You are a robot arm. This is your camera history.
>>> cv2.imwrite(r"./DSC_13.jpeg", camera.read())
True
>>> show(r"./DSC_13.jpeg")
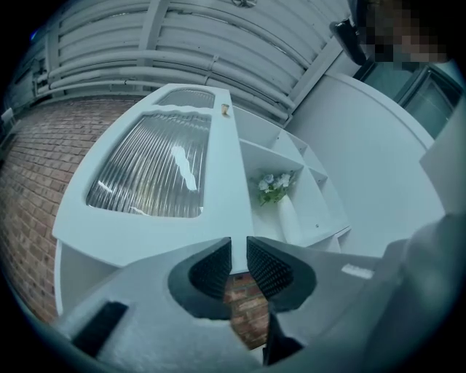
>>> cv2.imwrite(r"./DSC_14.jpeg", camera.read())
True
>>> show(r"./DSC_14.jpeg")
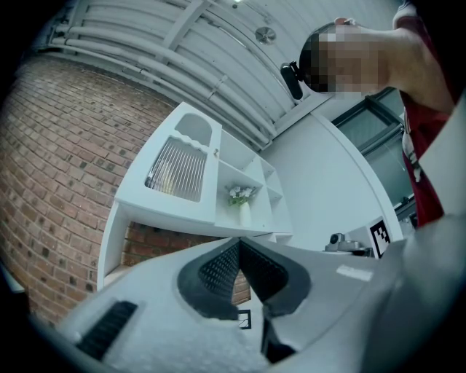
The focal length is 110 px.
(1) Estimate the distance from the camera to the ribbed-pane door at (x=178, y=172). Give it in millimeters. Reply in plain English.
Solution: It's roughly 376 mm from the lens.
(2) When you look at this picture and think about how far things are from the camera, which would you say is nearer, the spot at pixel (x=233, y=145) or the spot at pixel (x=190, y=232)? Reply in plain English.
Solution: The spot at pixel (x=190, y=232), it seems.
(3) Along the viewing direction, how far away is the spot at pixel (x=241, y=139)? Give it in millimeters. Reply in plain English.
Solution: Somewhere near 1570 mm.
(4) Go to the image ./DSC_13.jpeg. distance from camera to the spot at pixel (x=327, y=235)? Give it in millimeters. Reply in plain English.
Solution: I'd estimate 285 mm.
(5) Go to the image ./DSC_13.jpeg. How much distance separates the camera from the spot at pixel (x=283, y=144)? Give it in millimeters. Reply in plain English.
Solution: It's roughly 626 mm from the lens.
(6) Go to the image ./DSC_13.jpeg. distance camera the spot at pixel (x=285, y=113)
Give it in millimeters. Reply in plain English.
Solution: Depth: 1102 mm.
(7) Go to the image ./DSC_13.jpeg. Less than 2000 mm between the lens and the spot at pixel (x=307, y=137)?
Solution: yes
